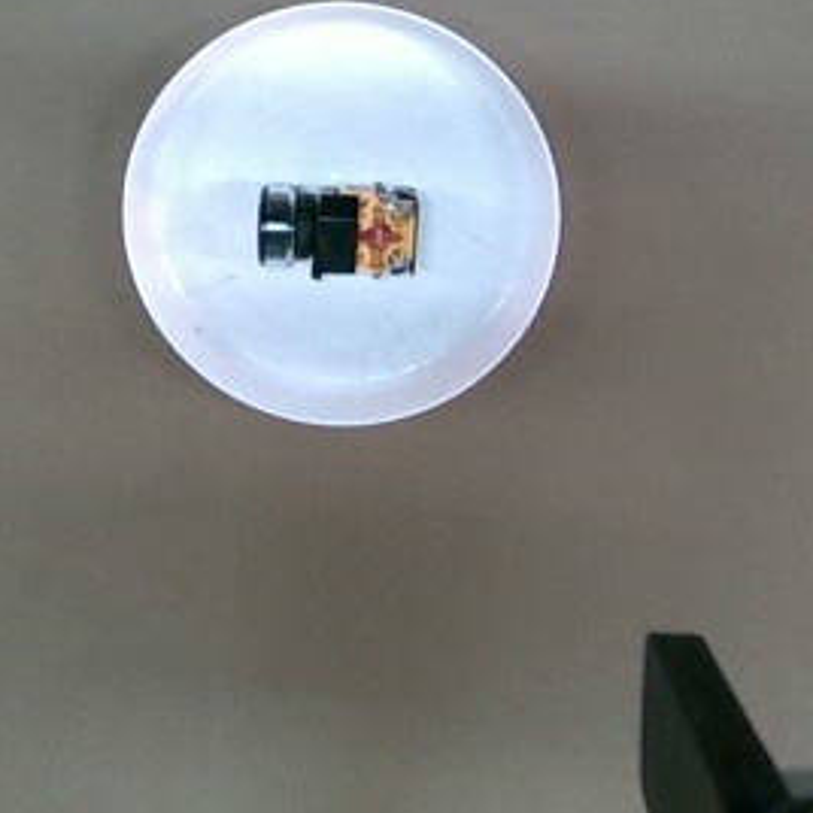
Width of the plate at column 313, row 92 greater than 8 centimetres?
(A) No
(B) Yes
B

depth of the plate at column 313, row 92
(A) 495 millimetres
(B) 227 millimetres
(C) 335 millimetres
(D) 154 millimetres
A

